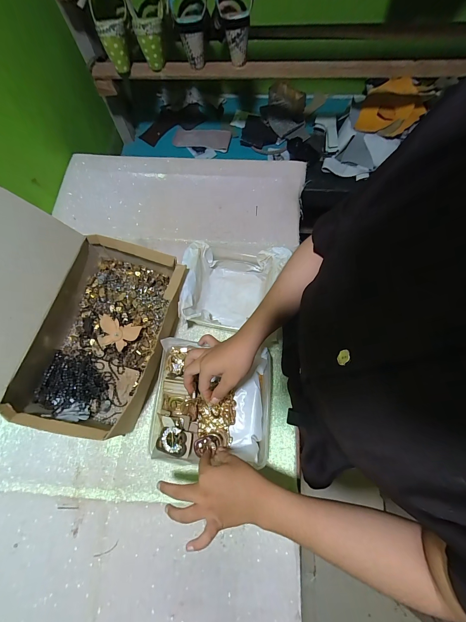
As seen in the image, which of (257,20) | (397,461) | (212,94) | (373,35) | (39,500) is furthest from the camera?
(212,94)

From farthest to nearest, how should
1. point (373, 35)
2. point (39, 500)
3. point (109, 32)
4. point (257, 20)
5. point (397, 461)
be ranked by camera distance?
point (373, 35) > point (257, 20) > point (109, 32) > point (39, 500) > point (397, 461)

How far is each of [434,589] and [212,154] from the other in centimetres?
101.5

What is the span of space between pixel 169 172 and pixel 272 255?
37.1 centimetres

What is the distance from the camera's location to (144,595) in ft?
1.385

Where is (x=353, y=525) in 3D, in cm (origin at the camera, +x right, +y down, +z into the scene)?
(13.2, 23.5, 29.3)

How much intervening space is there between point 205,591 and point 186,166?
845 millimetres

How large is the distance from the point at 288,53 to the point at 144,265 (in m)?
0.672

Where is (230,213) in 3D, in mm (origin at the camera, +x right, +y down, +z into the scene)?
(-6, -236, 649)

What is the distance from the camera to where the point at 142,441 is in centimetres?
49.6

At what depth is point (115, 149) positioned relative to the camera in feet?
2.964

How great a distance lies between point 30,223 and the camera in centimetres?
44.8

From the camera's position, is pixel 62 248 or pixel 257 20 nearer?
pixel 62 248

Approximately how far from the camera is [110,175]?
66.7 cm

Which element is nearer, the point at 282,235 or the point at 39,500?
the point at 39,500

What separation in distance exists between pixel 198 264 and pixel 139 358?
219 mm

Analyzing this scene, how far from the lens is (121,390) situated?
51.5cm

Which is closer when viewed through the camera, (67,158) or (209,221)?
(209,221)

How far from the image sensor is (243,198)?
0.654 metres

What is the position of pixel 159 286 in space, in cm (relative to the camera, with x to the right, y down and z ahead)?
(-15.3, -5.1, 55.6)

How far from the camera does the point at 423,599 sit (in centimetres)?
25.4

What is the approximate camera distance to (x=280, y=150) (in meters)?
0.857

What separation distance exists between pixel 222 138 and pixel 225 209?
366 millimetres
